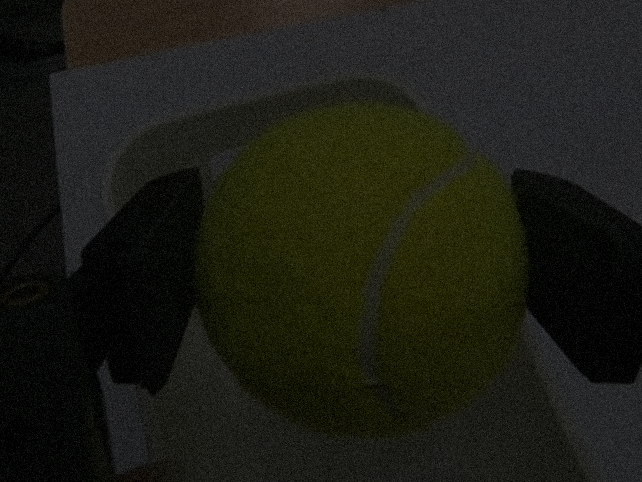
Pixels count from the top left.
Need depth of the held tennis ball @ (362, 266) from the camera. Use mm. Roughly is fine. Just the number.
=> 60
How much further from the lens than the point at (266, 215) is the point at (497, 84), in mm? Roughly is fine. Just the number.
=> 197
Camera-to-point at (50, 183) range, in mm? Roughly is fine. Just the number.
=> 1037
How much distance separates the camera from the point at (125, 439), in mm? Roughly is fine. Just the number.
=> 197
